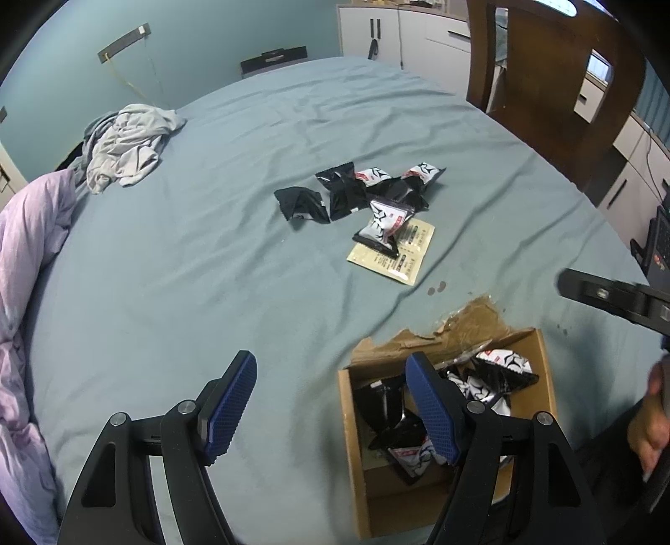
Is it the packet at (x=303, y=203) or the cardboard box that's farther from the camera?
The packet.

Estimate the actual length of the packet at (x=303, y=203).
2.2 inches.

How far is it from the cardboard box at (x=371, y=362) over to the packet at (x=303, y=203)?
8.0 inches.

